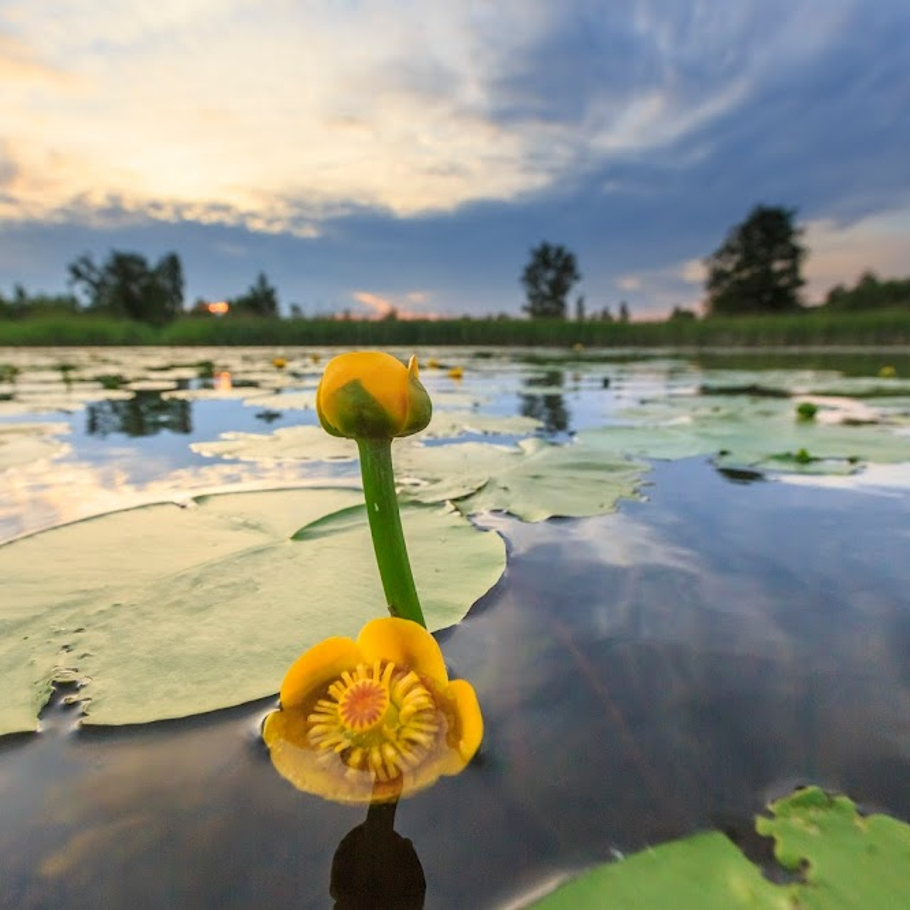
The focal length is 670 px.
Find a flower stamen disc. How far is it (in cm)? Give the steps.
Location: (375, 720)
Opposite edges: (309, 727), (436, 715)
Span in pixels = sqrt((436 - 309)^2 + (727 - 715)^2) = 128 px
Actual span ≈ 2.7 cm
Depth = focal length * actual span / span in pixels = 670 * 2.7 / 128 = 14.1 cm
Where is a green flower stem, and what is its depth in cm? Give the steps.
Location: (388, 529)
Opposite edges: (369, 439), (406, 618)
Span in pixels = sqrt((406 - 369)^2 + (618 - 439)^2) = 183 px
Actual span ≈ 4.2 cm
Depth = focal length * actual span / span in pixels = 670 * 4.2 / 183 = 15.4 cm
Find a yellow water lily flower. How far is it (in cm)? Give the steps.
Location: (373, 715)
Opposite edges: (267, 739), (474, 693)
Span in pixels = sqrt((474 - 267)^2 + (739 - 693)^2) = 212 px
Actual span ≈ 4.6 cm
Depth = focal length * actual span / span in pixels = 670 * 4.6 / 212 = 14.5 cm
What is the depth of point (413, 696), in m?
0.139
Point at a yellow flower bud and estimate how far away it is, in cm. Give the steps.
Location: (372, 396)
Opposite edges: (319, 391), (431, 402)
Span in pixels = sqrt((431 - 319)^2 + (402 - 391)^2) = 113 px
Actual span ≈ 2.4 cm
Depth = focal length * actual span / span in pixels = 670 * 2.4 / 113 = 14.2 cm
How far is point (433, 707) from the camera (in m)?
0.144
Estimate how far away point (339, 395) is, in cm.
14.3
